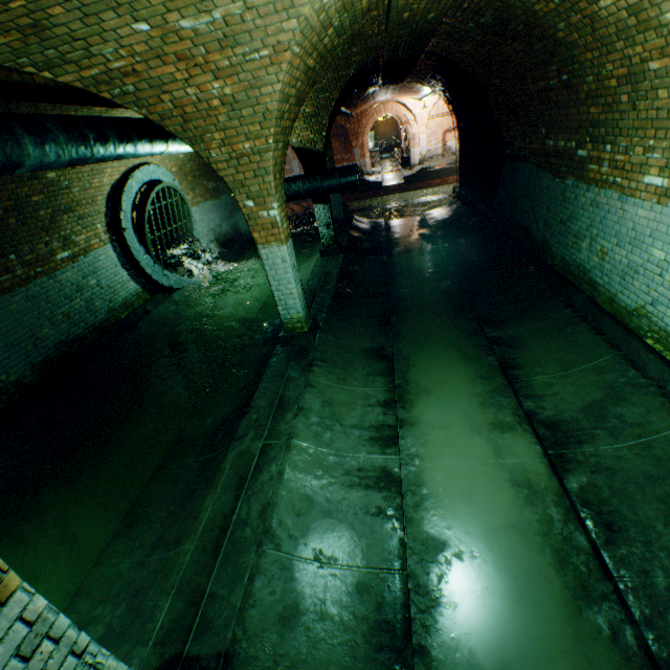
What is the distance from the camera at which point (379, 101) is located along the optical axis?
21.6 metres

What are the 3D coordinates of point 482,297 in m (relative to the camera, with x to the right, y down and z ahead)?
(3.09, -0.78, 7.04)

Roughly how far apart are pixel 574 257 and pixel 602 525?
4.23 meters

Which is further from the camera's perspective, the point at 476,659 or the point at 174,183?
the point at 174,183

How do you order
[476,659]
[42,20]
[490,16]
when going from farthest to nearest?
1. [490,16]
2. [42,20]
3. [476,659]

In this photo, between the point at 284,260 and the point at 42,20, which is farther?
the point at 284,260

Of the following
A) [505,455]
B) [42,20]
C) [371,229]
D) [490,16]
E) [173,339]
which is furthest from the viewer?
[371,229]

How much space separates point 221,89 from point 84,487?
548 centimetres

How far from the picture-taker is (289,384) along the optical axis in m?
5.13

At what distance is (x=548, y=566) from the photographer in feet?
9.76

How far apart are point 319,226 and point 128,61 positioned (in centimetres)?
689

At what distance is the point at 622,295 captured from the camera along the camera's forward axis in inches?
177

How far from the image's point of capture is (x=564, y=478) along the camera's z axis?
349cm

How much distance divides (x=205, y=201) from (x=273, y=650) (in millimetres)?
13185

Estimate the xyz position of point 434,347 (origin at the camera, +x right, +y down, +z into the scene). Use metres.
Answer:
(1.82, 0.22, 6.09)

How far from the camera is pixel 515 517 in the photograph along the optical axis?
3371 millimetres

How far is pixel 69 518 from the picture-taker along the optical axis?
4348 millimetres

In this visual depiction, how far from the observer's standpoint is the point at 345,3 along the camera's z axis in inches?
137

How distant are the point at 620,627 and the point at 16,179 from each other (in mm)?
9635

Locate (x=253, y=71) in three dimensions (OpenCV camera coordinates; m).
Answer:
(-0.84, -2.74, 3.48)

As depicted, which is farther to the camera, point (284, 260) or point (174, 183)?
point (174, 183)

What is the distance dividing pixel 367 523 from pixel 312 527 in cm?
57

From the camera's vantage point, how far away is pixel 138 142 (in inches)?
223
